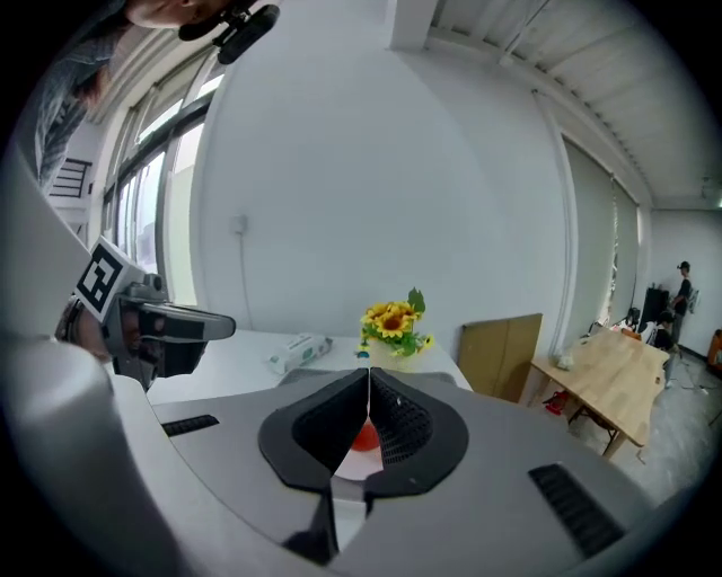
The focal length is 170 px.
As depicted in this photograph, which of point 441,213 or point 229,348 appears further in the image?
point 441,213

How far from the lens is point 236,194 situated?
673mm

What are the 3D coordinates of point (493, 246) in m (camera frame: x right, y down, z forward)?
(0.646, -0.204, 0.746)

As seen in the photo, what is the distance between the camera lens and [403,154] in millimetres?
664

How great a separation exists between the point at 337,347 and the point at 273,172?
32.88 inches

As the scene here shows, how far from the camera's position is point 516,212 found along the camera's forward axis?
724mm

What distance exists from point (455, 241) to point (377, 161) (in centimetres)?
51.6

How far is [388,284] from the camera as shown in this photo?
75.6 centimetres

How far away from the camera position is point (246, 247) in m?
0.72

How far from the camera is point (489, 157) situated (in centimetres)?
67.1

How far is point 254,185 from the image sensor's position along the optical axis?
0.67 m

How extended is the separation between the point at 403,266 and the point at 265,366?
2.122ft

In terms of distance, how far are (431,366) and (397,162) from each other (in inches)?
32.41

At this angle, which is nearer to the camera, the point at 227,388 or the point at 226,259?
the point at 227,388

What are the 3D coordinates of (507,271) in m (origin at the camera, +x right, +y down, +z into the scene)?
(0.756, -0.081, 0.770)

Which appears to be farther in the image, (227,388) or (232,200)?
(232,200)

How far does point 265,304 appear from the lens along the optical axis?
76.1 centimetres

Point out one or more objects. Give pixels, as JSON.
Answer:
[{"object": "apple", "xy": [362, 436]}]
